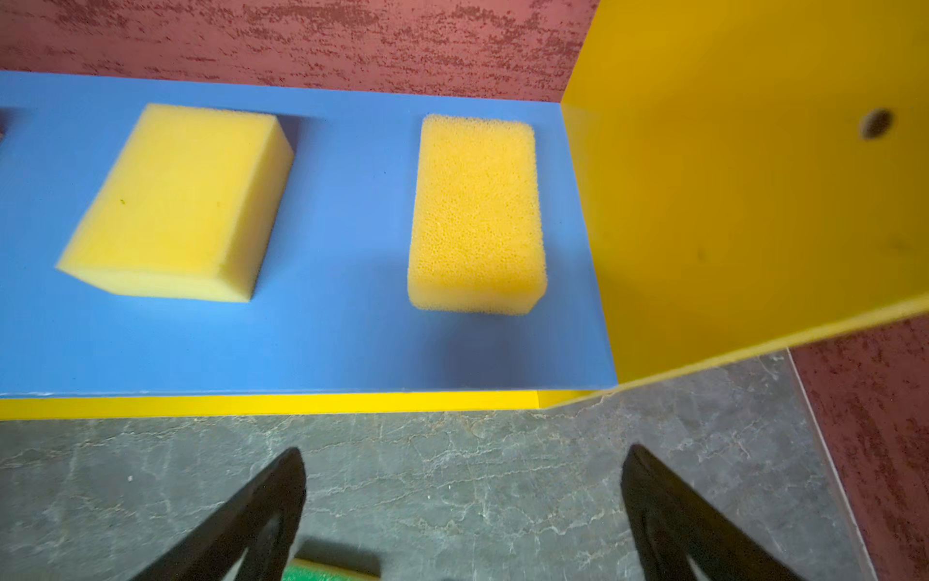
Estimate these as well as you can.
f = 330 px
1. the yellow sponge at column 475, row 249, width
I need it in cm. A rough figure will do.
~7 centimetres
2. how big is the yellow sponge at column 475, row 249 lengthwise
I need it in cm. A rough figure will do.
~11 centimetres
